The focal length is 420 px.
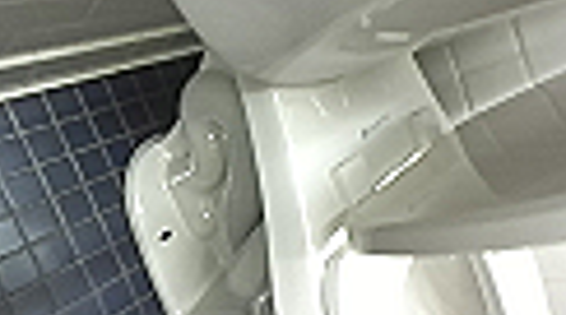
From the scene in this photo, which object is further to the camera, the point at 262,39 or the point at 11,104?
the point at 11,104

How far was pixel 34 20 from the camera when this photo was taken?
45.7cm

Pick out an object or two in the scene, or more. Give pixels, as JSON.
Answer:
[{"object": "lid", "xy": [521, 104]}]

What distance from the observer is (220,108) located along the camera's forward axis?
1.797 ft

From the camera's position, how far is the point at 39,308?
0.566 meters

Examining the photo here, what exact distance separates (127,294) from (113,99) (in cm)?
33.3

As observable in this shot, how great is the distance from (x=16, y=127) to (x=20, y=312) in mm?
272

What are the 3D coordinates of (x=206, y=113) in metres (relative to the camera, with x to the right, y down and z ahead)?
(-0.106, -0.060, 0.569)

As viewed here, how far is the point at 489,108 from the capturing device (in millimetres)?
608

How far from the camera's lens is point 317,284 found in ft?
1.114

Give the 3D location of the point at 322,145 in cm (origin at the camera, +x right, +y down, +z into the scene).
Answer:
(3.4, -1.0, 37.5)

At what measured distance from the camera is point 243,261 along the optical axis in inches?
19.55

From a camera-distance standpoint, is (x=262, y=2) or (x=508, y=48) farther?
(x=508, y=48)

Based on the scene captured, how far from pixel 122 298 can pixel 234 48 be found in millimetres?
514

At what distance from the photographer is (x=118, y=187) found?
2.239 ft

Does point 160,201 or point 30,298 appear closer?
point 30,298

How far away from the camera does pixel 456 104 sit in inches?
24.91

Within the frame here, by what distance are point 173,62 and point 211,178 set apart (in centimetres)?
29.6
